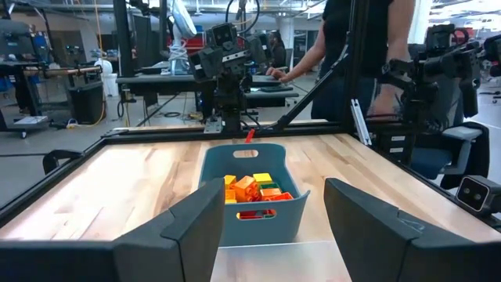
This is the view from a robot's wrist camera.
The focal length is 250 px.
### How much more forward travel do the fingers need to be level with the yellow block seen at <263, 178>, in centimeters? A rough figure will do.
Around 31 cm

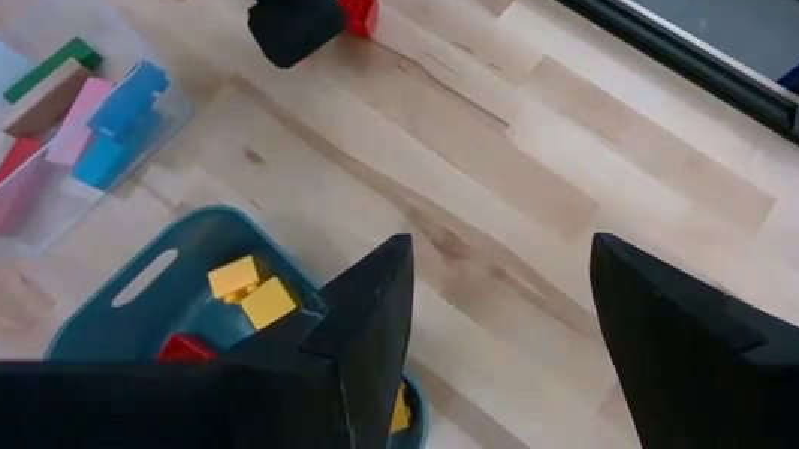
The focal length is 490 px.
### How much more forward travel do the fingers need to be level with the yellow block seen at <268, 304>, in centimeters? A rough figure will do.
Around 18 cm

